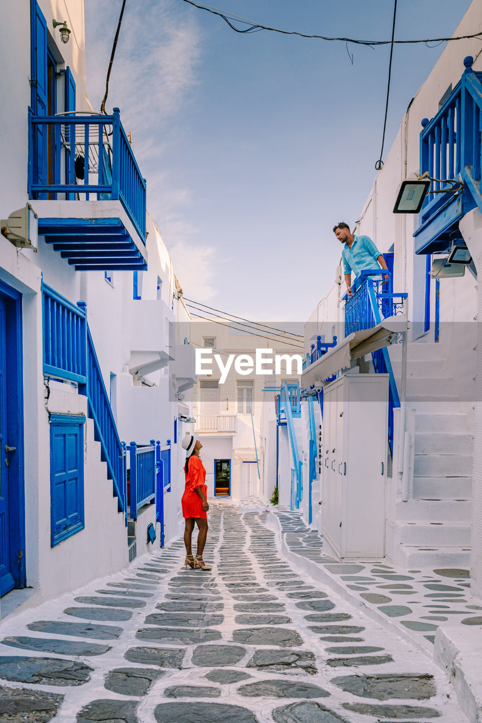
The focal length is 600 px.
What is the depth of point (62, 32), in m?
6.914
